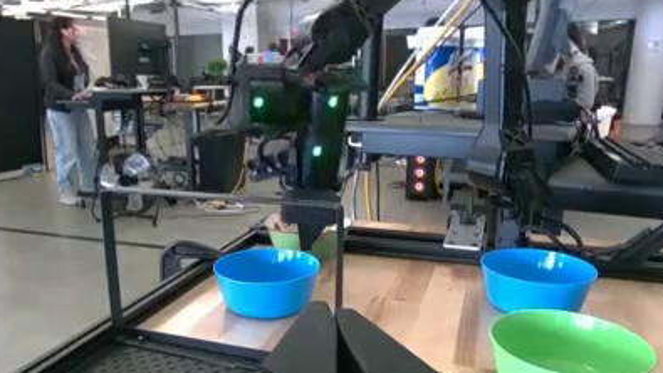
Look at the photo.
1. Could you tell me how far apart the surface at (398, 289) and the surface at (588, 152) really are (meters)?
0.59 m.
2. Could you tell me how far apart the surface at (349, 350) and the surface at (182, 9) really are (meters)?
4.87 m.
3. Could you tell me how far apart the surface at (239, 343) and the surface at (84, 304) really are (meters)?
2.01 m.
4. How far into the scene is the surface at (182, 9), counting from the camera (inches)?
179 in.
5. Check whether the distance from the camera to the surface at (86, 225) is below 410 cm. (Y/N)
Y.
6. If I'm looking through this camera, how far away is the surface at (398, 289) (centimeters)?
64 cm.
